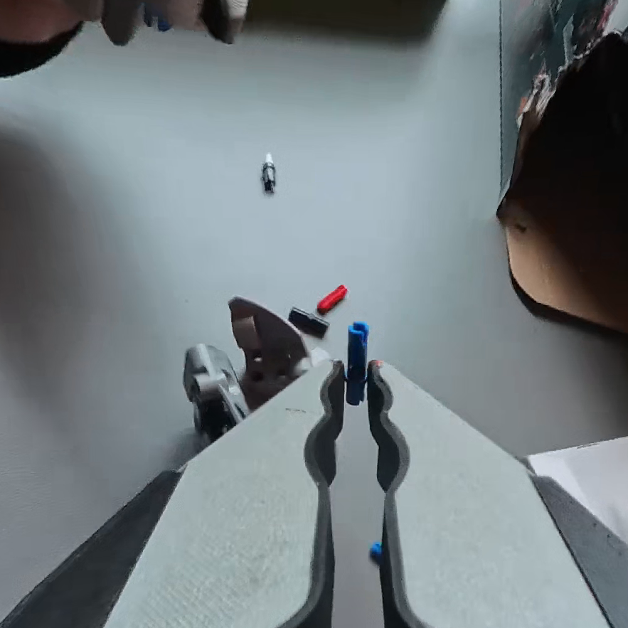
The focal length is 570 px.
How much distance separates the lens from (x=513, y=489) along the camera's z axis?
87 millimetres

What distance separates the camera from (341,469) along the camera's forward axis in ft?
0.65

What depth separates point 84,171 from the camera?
9.51 inches

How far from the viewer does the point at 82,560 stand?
7.7cm

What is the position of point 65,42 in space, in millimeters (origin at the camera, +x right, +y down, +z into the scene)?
(-84, -89, 228)

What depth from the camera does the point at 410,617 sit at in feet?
0.21

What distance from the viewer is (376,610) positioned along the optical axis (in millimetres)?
171

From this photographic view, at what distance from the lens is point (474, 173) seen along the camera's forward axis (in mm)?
313

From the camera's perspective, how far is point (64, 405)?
0.19 m

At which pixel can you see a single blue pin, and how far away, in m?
(357, 347), 0.137 m

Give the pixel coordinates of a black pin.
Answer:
(307, 321)
